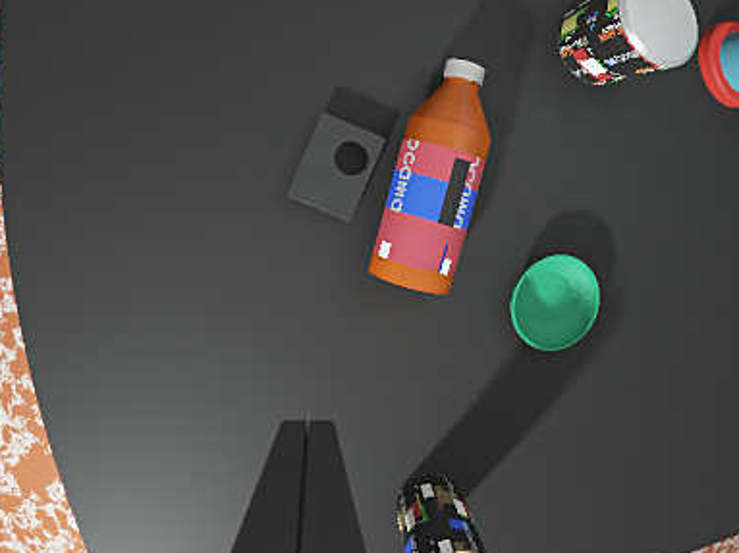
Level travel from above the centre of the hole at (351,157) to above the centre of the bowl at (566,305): 211 mm
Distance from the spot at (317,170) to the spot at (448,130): 107 mm
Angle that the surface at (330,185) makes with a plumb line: 90 deg
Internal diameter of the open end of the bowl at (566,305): 80 mm
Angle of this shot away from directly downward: 13 deg
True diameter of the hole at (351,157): 27 mm
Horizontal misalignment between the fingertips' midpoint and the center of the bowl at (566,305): 206 mm
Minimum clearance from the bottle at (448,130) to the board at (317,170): 14 mm
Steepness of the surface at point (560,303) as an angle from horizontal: 1 deg
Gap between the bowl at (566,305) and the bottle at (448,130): 60 mm
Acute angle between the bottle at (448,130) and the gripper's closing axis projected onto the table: 75 deg
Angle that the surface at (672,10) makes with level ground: 0 deg
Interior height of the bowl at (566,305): 18 mm
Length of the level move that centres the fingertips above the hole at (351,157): 75 mm
